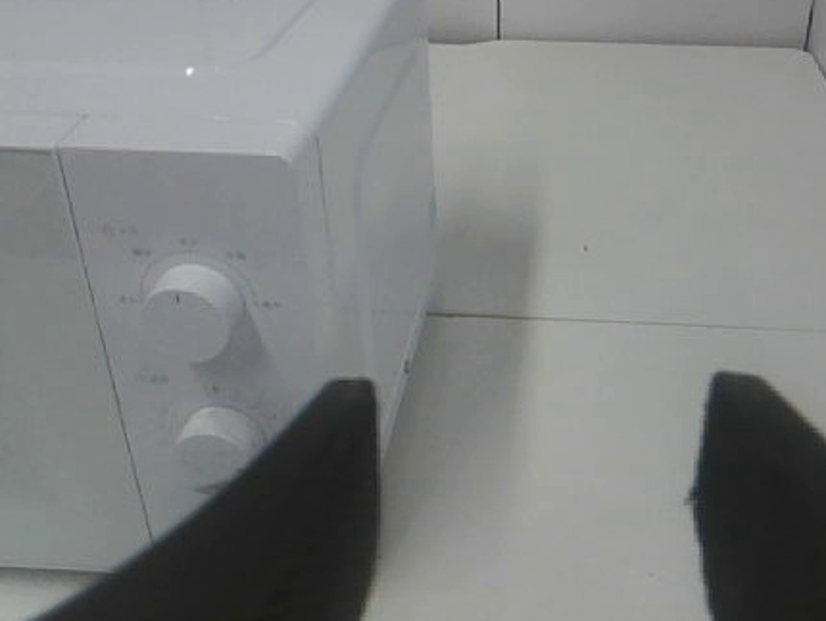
1. What's the depth of the round white dial at column 194, row 304 in this frame, in cm? No need to be exact.
38 cm
2. Am I right that the round white dial at column 194, row 304 is wider than 6.5 cm? Return a boolean.
false
3. Guess how far the round button at column 219, row 439 is from the lens. [cm] No need to be exact.
41 cm
